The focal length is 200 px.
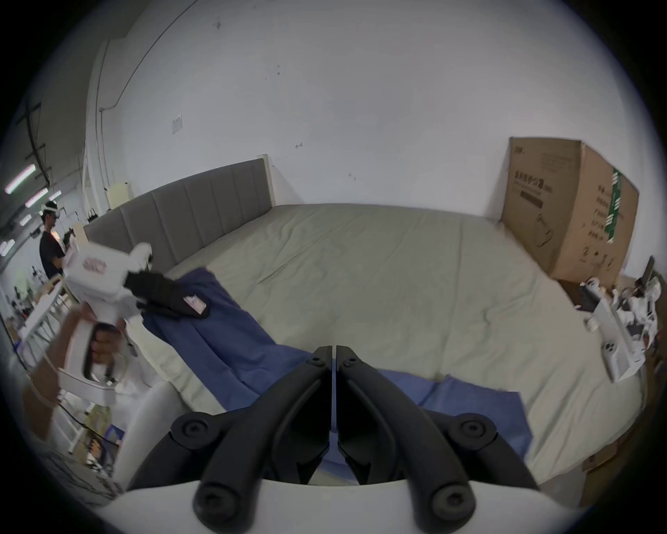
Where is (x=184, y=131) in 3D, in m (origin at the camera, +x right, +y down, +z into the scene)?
(-1.405, -1.286, 1.218)

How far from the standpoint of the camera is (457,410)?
0.20 m

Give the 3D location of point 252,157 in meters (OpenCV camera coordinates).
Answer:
(-0.585, -0.793, 1.211)

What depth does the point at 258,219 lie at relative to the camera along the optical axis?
1.09 meters

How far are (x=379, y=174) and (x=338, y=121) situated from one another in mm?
395

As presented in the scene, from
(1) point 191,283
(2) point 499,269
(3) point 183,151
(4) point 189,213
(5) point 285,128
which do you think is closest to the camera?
(1) point 191,283

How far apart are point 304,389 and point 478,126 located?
1.26 metres

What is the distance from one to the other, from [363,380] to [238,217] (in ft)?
3.80

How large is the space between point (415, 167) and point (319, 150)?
0.57 m

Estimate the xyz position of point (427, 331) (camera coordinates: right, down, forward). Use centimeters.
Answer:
(18.7, 12.8, 35.1)

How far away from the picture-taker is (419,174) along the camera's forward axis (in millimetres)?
950

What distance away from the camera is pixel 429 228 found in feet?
2.55

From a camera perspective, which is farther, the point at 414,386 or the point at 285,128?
the point at 285,128

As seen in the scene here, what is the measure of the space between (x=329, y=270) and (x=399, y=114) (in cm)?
92.4

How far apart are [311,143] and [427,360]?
1222 mm

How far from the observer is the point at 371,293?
0.47 m

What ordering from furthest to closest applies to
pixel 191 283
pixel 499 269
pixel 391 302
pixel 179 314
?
pixel 499 269, pixel 391 302, pixel 191 283, pixel 179 314

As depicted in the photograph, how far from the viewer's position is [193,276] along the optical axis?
0.811 feet

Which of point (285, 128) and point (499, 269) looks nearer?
point (499, 269)

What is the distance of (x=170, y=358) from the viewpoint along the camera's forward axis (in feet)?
1.01

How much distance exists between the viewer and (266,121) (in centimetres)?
103.2

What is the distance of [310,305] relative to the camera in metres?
0.45

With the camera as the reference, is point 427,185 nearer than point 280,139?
Yes
